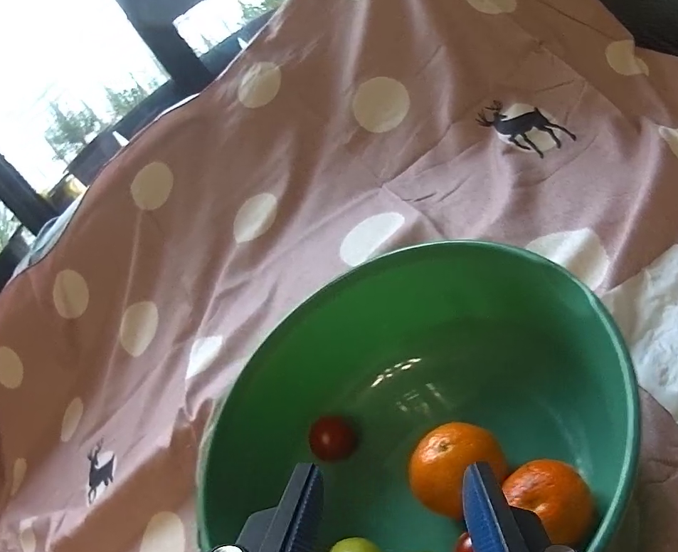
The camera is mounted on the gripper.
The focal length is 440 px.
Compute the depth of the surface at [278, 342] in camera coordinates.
Somewhere near 25.2 centimetres.
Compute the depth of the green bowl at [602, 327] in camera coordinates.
Somewhere near 14.3 centimetres.
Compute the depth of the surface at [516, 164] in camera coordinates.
Somewhere near 37.6 centimetres.
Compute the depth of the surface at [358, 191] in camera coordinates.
Somewhere near 48.1 centimetres.
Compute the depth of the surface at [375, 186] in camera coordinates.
Somewhere near 47.4 centimetres.
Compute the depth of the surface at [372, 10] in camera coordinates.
Somewhere near 48.1 centimetres.
